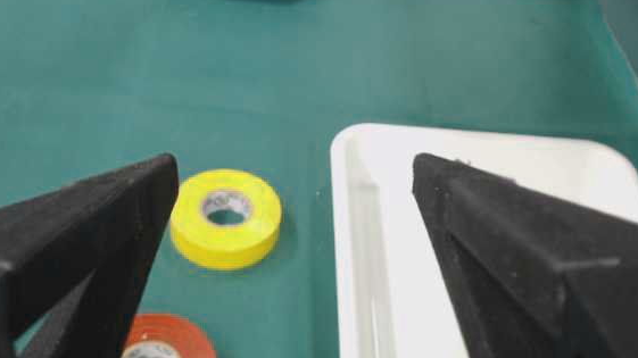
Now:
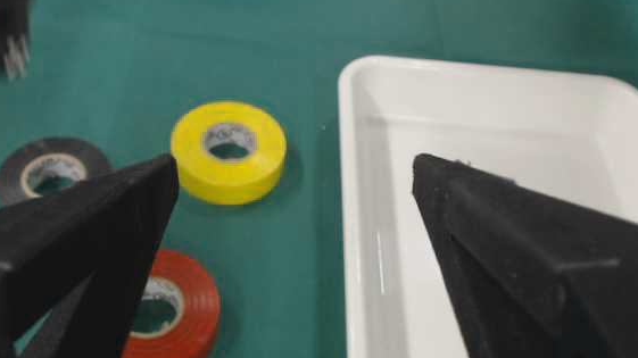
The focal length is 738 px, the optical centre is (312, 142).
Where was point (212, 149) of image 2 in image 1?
[209, 215]
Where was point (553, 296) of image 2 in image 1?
on the gripper
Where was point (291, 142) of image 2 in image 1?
[286, 207]
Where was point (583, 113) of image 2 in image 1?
[568, 176]
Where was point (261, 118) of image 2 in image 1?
[256, 185]
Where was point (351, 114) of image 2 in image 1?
[344, 179]
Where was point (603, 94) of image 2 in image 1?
[586, 158]
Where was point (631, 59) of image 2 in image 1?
[613, 124]
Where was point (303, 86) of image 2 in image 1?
[297, 154]
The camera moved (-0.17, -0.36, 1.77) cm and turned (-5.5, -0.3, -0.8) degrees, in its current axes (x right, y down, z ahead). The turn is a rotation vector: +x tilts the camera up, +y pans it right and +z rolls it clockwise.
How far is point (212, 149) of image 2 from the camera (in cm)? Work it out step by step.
Same point in image 1: (209, 215)
Lens distortion: small
Without the rotation = (209, 215) rotated by (5.5, 0.3, 0.8) degrees = (213, 142)
Parallax in y = 142 - 149 = -7 px, too small to triangulate
Depth by eye ≈ 47.7 cm
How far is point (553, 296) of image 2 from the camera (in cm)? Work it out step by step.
Same point in image 1: it moves with the camera, so can't triangulate
Depth by eye ≈ 8.8 cm
